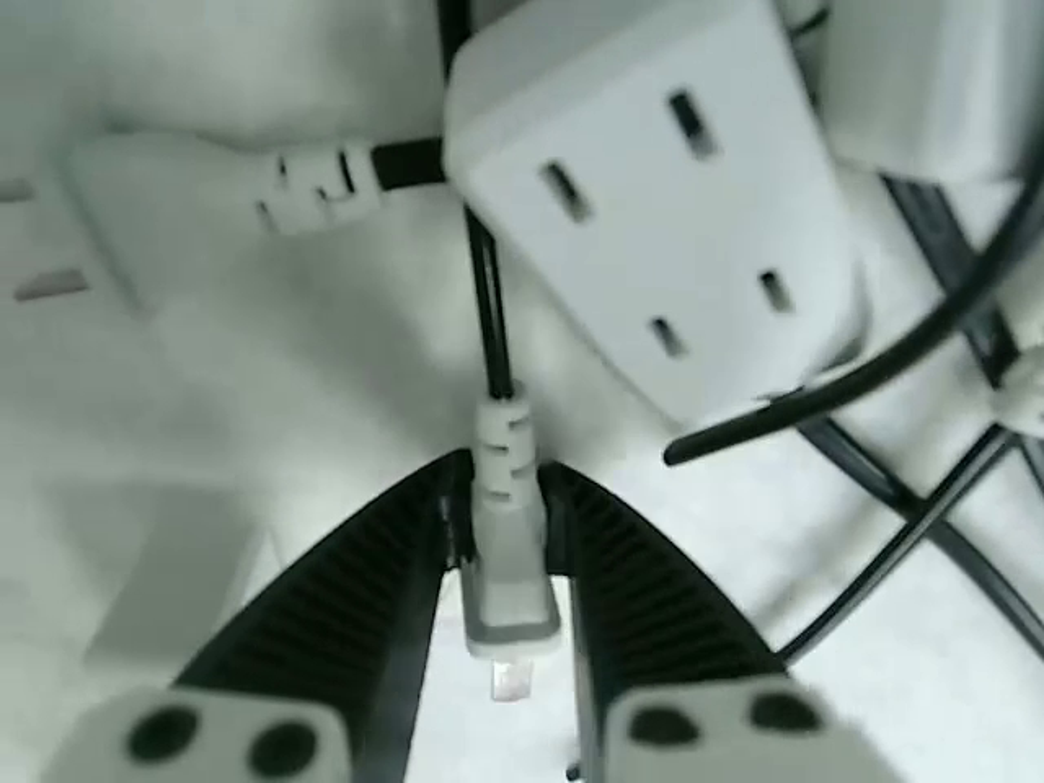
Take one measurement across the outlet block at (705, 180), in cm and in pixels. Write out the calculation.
Real size ≈ 2.9 cm
Opposite edges: (514, 250), (821, 139)
Apparent size = √((821 - 514)² + (250 - 139)²) = 326 px
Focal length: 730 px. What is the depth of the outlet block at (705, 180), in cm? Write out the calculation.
Distance from the camera = focal length × real size / apparent size = 730 × 2.9 / 326 = 6.5 cm
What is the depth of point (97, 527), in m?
0.136
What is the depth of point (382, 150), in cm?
8.7
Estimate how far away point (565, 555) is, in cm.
11.1
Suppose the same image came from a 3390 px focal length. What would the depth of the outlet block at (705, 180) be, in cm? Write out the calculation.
Distance from the camera = focal length × real size / apparent size = 3390 × 2.9 / 326 = 30.2 cm
